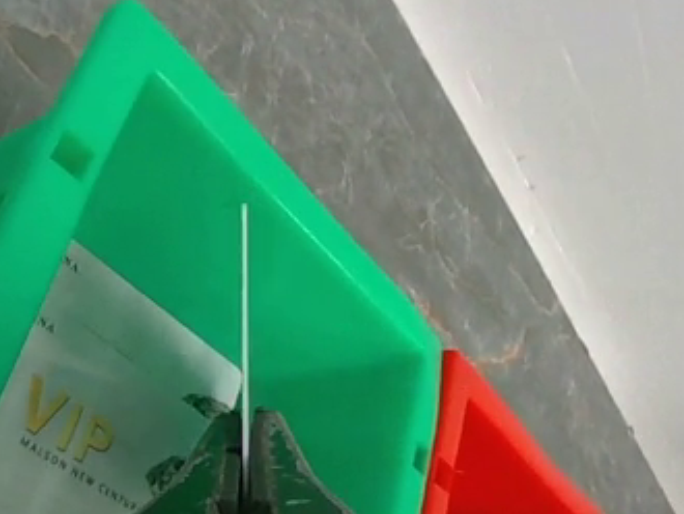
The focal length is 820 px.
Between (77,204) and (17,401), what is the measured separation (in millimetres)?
68

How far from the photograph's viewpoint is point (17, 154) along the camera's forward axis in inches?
5.12

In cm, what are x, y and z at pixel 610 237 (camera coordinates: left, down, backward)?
(-16.1, -1.1, -51.2)

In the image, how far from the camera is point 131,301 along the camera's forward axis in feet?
0.672

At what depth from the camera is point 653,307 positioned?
54.3 centimetres

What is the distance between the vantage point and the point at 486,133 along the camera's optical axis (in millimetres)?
466

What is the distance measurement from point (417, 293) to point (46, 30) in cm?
20.2

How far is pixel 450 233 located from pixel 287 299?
224 millimetres

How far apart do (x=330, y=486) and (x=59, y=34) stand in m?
0.146

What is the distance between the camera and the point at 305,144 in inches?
12.58

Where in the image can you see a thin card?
(245, 307)

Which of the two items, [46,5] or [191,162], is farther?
[46,5]

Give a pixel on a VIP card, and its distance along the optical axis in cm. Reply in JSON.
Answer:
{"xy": [100, 432], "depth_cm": 18.8}

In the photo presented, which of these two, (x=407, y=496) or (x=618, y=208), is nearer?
(x=407, y=496)

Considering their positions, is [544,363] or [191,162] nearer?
[191,162]

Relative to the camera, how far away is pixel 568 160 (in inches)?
18.90

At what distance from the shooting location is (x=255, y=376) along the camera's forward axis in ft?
0.747

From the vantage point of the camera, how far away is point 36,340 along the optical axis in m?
0.179

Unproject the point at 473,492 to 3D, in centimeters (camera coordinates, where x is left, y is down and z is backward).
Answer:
(-4.3, 7.8, -26.8)
